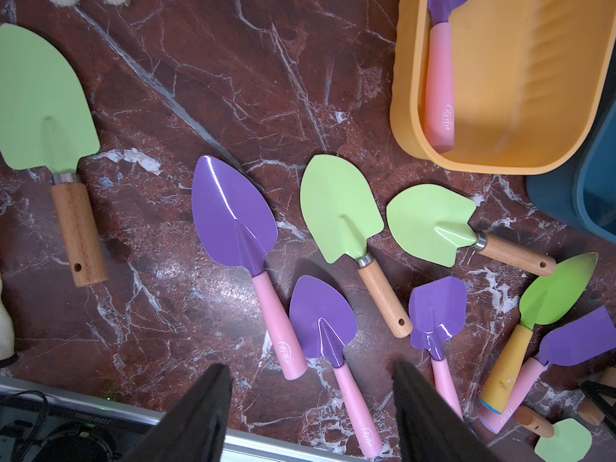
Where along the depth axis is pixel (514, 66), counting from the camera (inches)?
Approx. 10.0 inches
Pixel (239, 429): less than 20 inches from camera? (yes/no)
Yes
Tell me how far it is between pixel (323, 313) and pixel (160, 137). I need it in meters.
Approx. 0.223 meters
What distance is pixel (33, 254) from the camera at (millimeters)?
Approx. 235 millimeters
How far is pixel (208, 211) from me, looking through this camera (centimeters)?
Approx. 23.7 centimeters
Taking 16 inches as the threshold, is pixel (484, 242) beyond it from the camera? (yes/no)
No
